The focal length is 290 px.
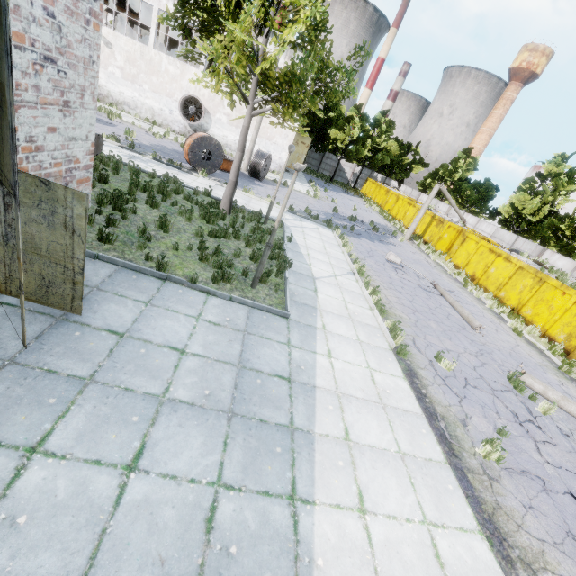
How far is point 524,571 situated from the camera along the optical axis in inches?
157

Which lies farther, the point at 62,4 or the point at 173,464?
the point at 62,4

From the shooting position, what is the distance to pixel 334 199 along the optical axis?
29062 mm

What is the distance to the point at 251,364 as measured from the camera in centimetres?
537

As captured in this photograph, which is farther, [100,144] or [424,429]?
[100,144]

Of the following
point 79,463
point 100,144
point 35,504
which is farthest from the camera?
point 100,144

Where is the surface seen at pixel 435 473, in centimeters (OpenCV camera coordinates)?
(247, 312, 483)

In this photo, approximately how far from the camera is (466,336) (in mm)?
10734

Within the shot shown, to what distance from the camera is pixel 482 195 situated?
36812 mm

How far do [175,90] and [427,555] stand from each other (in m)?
31.1

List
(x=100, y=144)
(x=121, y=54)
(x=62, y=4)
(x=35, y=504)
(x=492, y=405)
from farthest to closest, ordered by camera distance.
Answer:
(x=121, y=54)
(x=100, y=144)
(x=492, y=405)
(x=62, y=4)
(x=35, y=504)

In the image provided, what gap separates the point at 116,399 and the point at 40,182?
298 centimetres

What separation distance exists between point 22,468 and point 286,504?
289 centimetres

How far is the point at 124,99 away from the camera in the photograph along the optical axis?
80.8ft

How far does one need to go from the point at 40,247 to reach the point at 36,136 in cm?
312

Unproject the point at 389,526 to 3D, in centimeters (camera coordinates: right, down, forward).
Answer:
(134, 316, 381)

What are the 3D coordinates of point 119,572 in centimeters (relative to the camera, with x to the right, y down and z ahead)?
(-152, 256, 259)

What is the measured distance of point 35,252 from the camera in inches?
163

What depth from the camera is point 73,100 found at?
245 inches

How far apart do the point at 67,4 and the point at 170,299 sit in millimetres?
5747

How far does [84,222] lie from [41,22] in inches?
159

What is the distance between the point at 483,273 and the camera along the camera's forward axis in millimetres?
18719
